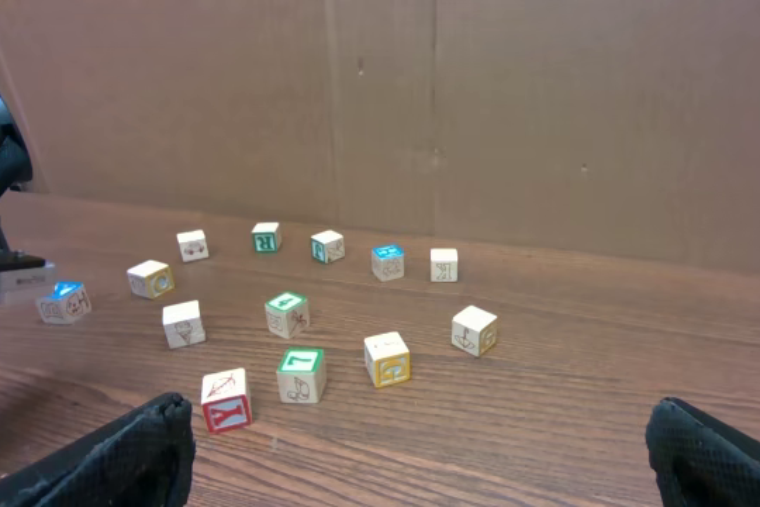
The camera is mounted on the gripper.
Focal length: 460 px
**If objects in the photo were listed from top to bottom, which of the white cube at column 473, row 330 or the red-edged block at column 227, row 414 would come earlier?
[a] the red-edged block
[b] the white cube**
[b]

**If a conveyor moved the red-edged block at column 227, row 414 sideways until it reached the gripper, would it carry the red-edged block at column 227, row 414 right or left in the camera image?
[a] right
[b] left**
[a]

**Once the picture is rotated 180 degrees, which would have the smaller top-origin y pixel value, the white cube at column 473, row 330 or the red-edged block at column 227, row 414?
[a] the red-edged block
[b] the white cube**
[a]

**Suppose a calibration error shifted a marker from the white cube at column 473, row 330 to the red-edged block at column 227, row 414. In which direction is the shift, left or right?
[a] right
[b] left**
[b]

